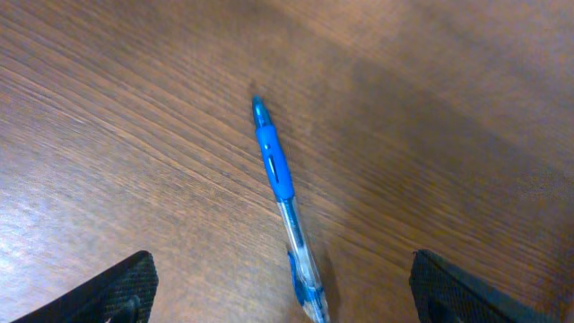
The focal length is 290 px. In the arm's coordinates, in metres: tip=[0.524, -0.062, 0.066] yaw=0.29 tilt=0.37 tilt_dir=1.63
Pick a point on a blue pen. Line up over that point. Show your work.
Blue pen: at (309, 292)
Spot straight below the gripper: (274, 207)
Gap right in the picture ≈ 0.020 m
Gap up in the picture ≈ -0.048 m
Picture right, in the arm's axes = (cos(yaw), sin(yaw)) = (cos(0.29), sin(0.29)) = (0.958, 0.286)
Picture up, in the arm's axes = (-sin(yaw), cos(yaw)) = (-0.286, 0.958)
Move = gap right × picture right + gap up × picture up = 0.020 × (0.958, 0.286) + (-0.048) × (-0.286, 0.958) = (0.033, -0.040) m
New position = tip + move = (0.524, -0.062) + (0.033, -0.040) = (0.557, -0.102) m
Distance to move = √(0.033² + (-0.040)²) = 0.052 m
Lined up before moving (within 0.02 m)? 0.052 ≥ 0.02, so no
